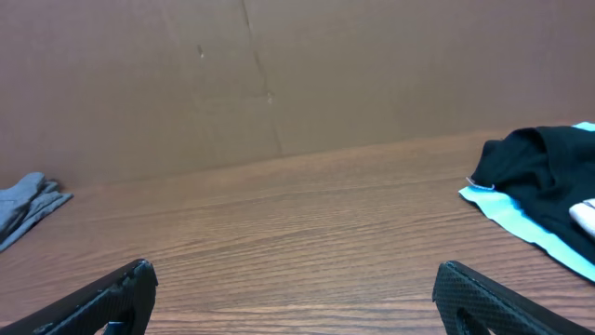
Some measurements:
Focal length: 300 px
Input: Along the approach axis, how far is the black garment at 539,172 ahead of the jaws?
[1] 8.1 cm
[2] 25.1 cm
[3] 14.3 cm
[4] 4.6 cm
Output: [2] 25.1 cm
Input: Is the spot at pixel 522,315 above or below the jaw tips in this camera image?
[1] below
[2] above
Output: [1] below
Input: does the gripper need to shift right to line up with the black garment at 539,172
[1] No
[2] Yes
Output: [2] Yes
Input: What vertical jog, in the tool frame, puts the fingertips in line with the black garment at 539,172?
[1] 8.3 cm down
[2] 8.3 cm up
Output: [1] 8.3 cm down
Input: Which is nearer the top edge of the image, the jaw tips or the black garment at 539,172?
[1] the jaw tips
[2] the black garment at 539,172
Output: [2] the black garment at 539,172
